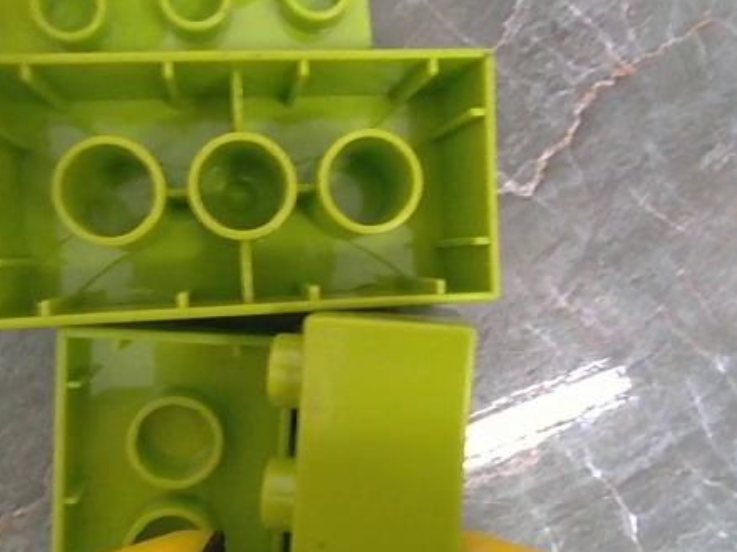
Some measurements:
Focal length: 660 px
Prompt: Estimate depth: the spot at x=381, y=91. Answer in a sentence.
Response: I'd estimate 0.100m.

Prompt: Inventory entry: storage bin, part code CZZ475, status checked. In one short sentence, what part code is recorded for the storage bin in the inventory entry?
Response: The part code recorded for the storage bin is CZZ475.

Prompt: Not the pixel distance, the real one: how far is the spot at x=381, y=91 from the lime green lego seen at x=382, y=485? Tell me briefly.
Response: Just about 0.058m.

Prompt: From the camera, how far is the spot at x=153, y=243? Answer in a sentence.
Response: I'd estimate 0.095m.

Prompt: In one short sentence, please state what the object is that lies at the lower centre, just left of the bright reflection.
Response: It is a lime green toy building brick resting on its side.

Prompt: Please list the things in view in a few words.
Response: Green toy bricks, yellow-orange gripper tips, grey veined surface

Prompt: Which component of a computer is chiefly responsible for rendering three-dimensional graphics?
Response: The graphics processing unit

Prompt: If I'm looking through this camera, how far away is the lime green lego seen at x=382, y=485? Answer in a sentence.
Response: It's about 0.072m away.

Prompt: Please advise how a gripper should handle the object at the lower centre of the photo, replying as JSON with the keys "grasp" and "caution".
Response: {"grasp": "Close the fingers on two opposite flat sides with moderate force.", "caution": "Avoid knocking the neighbouring pieces while lifting."}

